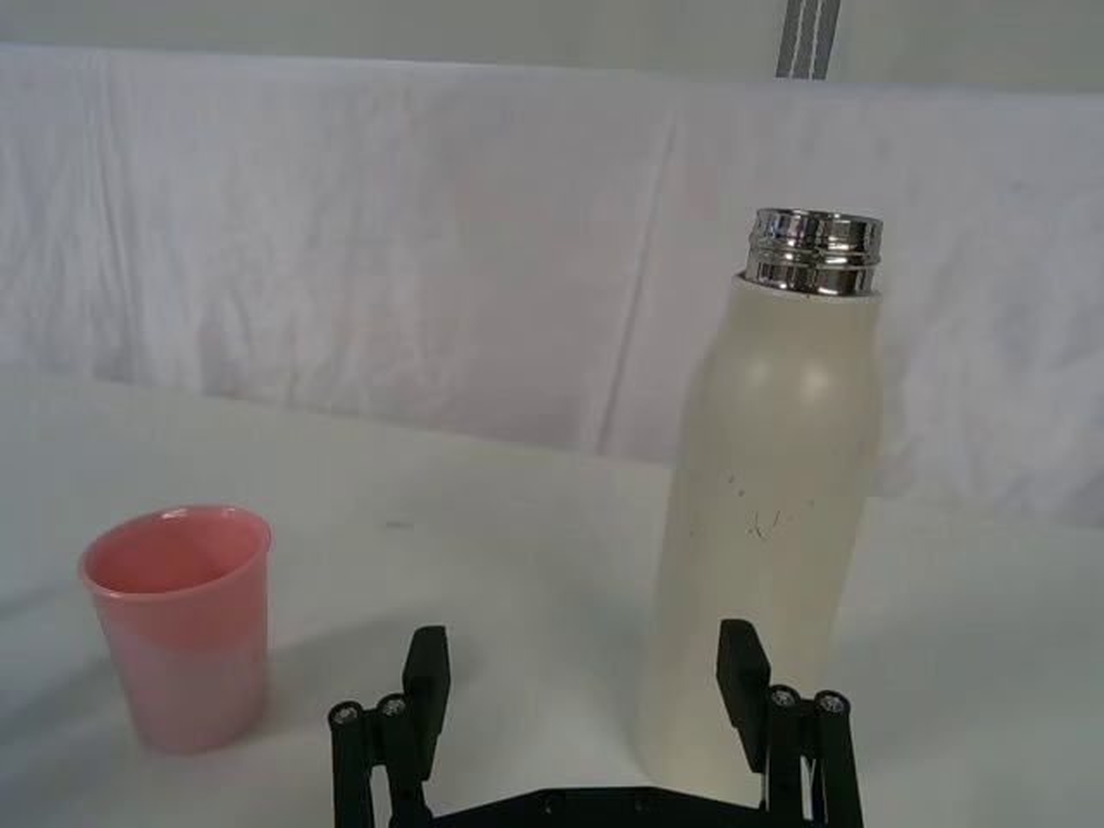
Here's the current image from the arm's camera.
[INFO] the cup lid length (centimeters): 9.9
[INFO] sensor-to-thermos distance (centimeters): 21.8
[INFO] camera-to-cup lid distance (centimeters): 24.7
